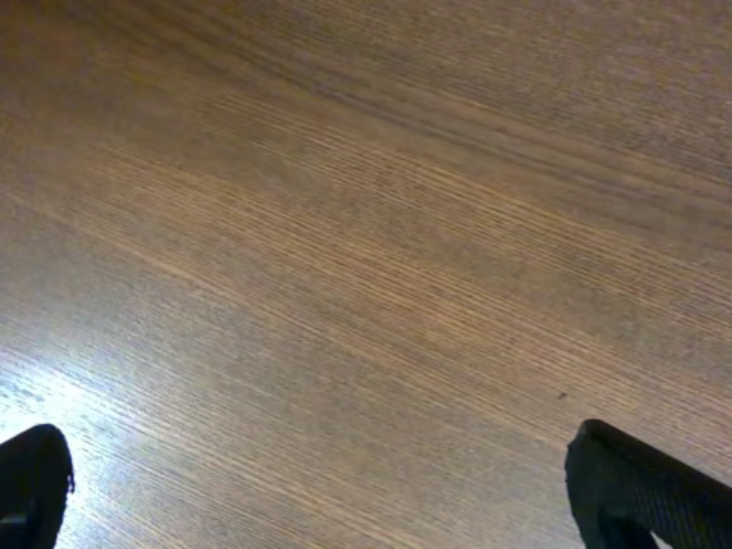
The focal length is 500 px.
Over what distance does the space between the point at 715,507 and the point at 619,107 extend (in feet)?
0.68

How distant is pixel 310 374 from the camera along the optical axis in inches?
9.08

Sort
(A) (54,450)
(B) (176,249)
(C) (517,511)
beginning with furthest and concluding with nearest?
1. (B) (176,249)
2. (C) (517,511)
3. (A) (54,450)

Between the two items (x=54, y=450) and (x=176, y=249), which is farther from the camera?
(x=176, y=249)

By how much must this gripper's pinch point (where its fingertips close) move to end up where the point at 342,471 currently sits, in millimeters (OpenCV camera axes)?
(-3, 56, 131)

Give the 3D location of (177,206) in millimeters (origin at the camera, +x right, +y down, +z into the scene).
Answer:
(-95, -34, 242)

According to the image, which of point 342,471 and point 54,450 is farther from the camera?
point 342,471

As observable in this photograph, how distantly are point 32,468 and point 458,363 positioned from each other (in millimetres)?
177

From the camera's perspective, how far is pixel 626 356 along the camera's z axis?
22.1 centimetres

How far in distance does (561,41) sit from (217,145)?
170mm

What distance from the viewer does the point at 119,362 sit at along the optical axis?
23.8 centimetres

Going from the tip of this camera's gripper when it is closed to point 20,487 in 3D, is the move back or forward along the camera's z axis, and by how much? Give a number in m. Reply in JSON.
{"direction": "back", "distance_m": 0.020}

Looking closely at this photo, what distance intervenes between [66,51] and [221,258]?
146 millimetres

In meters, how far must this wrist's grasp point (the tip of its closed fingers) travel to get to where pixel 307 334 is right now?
0.14

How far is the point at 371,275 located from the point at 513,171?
0.263 ft

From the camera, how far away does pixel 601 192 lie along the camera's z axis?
228 millimetres

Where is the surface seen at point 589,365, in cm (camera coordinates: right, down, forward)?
(9.7, 4.0, 22.2)

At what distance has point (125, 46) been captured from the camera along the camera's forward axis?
252 millimetres

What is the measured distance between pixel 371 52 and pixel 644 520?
222mm

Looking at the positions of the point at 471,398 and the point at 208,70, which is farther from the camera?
the point at 208,70

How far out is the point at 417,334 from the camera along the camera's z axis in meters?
0.23

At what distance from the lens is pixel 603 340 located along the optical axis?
0.22 m

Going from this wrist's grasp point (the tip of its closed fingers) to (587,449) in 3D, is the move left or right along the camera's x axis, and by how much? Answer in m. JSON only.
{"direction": "right", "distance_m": 0.049}

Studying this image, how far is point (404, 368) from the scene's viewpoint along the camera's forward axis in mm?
228

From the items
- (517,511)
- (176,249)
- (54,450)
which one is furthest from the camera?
(176,249)

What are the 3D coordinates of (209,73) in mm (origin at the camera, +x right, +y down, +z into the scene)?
(-80, -102, 247)

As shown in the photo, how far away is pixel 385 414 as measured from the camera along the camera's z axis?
22.7 cm
